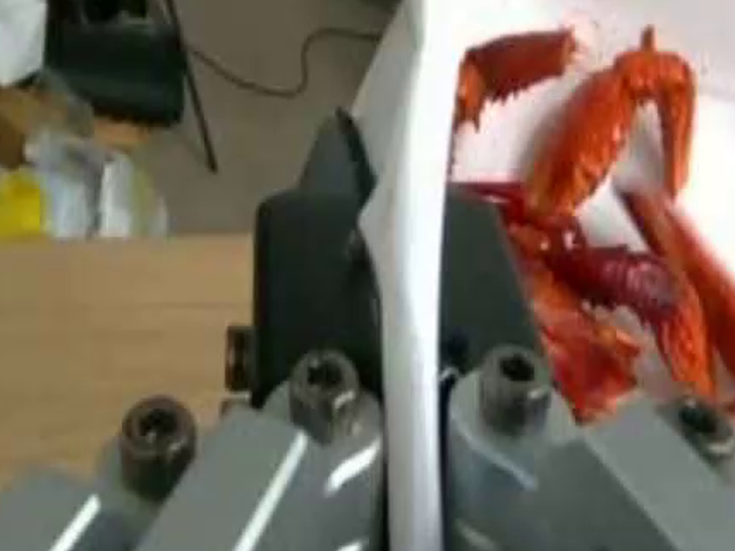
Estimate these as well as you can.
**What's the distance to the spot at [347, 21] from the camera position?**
266.3cm.

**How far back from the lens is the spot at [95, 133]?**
188.7cm.

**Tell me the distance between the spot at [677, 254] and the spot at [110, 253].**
47.3cm.

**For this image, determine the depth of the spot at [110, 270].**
60.0cm.

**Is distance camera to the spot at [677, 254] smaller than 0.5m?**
Yes.

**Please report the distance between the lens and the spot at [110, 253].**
61.1cm.

